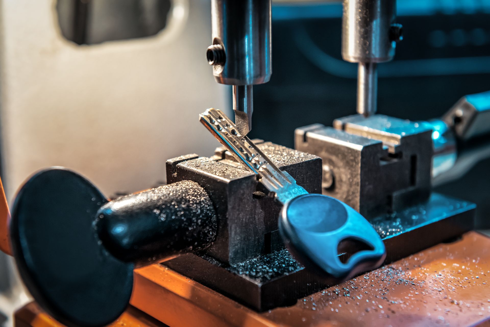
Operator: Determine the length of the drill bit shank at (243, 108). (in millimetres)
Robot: 15 mm.
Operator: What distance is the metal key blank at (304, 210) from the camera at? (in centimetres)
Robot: 22.4 cm.
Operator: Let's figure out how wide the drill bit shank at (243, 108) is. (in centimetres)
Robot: 0.6 cm.
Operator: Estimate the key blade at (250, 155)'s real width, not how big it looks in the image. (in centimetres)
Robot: 0.6 cm.
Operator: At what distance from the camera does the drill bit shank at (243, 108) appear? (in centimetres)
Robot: 24.4 cm.
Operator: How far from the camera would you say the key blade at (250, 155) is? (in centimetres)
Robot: 24.4 cm.
